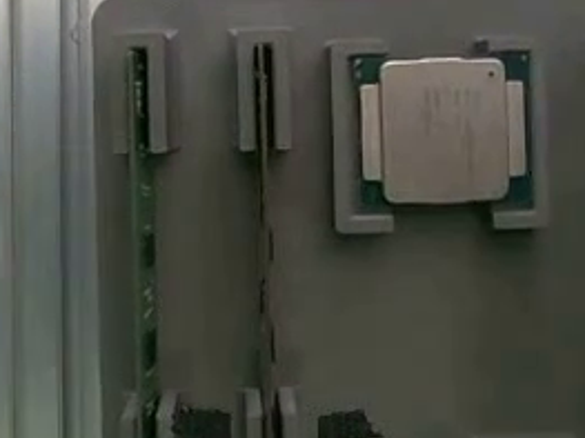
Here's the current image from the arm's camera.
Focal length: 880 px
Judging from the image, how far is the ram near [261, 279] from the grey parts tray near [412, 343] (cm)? roughly 5.2 cm
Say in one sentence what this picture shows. A computer processor and two thin circuit boards standing on edge are held in grey holders on a grey surface.
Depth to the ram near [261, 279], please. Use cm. roughly 27.4 cm
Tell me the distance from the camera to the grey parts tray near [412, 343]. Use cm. roughly 28.2 cm
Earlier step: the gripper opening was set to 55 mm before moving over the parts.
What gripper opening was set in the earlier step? The gripper opening was set to 55 mm.
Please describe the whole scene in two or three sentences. A dark grey surface has raised holders for computer parts. Two thin boards stand on edge in slotted holders on the left and in the middle, and a silver-topped processor sits in a holder at the upper right. A pale metallic strip runs along the left edge of the picture.
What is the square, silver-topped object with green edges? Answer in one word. Processor
